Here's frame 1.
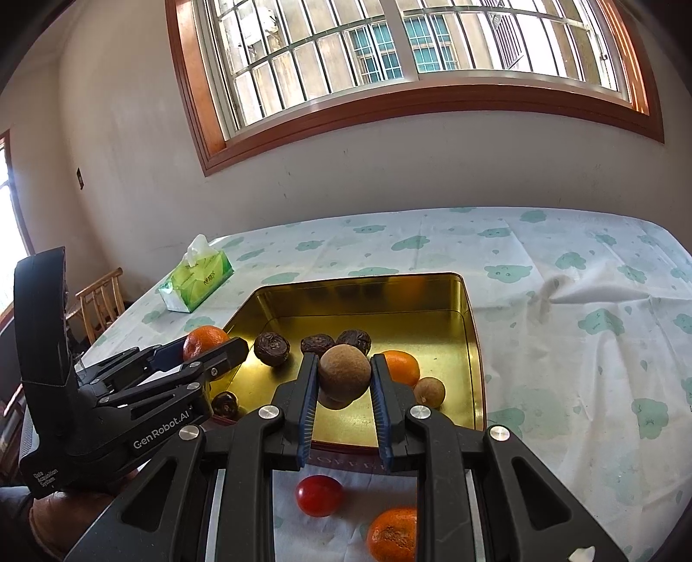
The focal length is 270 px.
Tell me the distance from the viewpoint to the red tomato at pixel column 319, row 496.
12.7 cm
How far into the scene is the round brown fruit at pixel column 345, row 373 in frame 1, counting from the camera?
10.6 cm
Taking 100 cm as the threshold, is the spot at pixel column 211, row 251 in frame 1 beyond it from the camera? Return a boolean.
false
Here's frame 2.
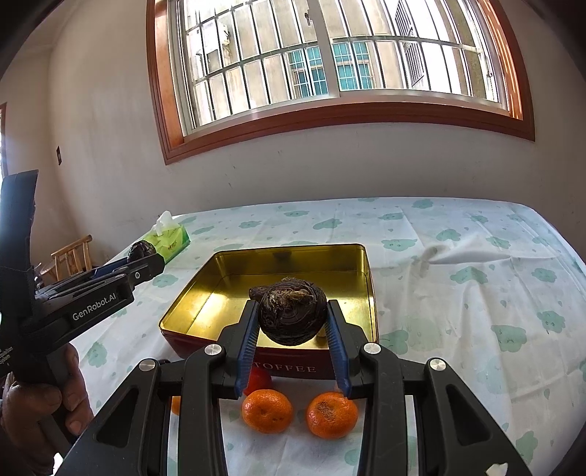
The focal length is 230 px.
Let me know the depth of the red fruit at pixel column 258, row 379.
17.8 cm
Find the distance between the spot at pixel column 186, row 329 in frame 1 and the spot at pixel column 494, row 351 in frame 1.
42.1 cm
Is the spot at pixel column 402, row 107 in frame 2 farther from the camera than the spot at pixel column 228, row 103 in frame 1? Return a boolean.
false
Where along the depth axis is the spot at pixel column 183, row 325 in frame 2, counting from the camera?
26.5 cm
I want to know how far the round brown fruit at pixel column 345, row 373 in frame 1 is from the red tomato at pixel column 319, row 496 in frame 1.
9.4 cm
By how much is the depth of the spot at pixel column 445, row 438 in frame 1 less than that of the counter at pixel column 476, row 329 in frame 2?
11.6 cm
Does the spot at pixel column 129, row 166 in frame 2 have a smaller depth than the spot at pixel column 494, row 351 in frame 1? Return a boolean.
false
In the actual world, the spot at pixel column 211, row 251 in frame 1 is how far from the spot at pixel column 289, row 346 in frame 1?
29.7 cm
